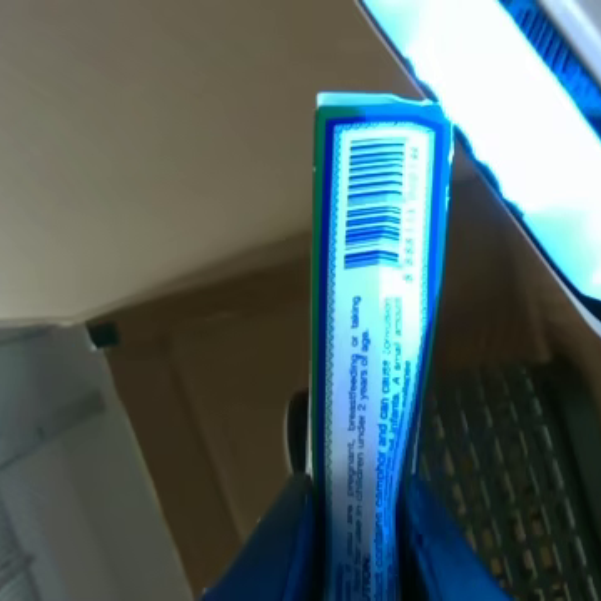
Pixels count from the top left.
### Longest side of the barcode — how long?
approximately 0.7 inches

